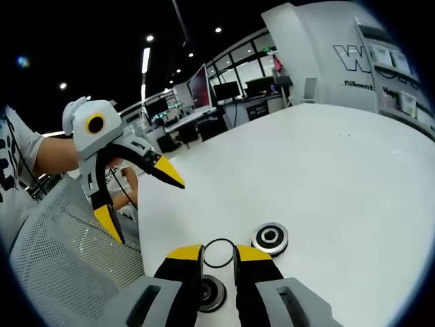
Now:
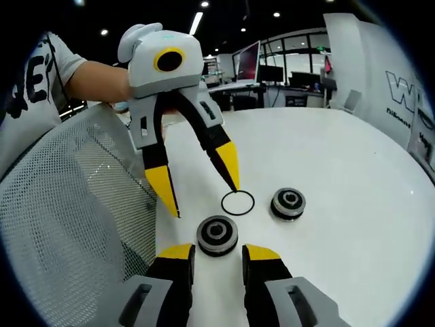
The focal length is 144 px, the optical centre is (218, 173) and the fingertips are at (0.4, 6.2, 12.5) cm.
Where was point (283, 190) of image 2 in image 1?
[260, 228]
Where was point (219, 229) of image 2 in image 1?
[205, 291]
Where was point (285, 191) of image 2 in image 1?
[263, 228]
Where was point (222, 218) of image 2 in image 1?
[207, 278]
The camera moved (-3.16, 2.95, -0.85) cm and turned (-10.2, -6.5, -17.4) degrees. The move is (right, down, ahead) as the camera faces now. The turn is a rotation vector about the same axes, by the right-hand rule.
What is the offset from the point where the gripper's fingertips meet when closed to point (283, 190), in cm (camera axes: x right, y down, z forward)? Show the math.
In image 1: (260, 228)
Lens distortion: too large to triangulate
Depth by eye ≈ 16.7 cm
Right of the camera ≈ 8.1 cm
Down from the camera ≈ 2.1 cm
From the fingertips = (right, down, depth) - fingertips = (8.1, 2.1, 16.7) - (0.4, 6.2, 12.5) = (7.7, -4.1, 4.2) cm
Between the fingers? no
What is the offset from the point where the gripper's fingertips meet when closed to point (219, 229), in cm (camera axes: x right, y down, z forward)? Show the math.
In image 1: (205, 291)
Lens distortion: too large to triangulate
Depth by eye ≈ 13.6 cm
Right of the camera ≈ 0.1 cm
Down from the camera ≈ 5.5 cm
From the fingertips = (right, down, depth) - fingertips = (0.1, 5.5, 13.6) - (0.4, 6.2, 12.5) = (-0.3, -0.7, 1.1) cm
Between the fingers? maybe
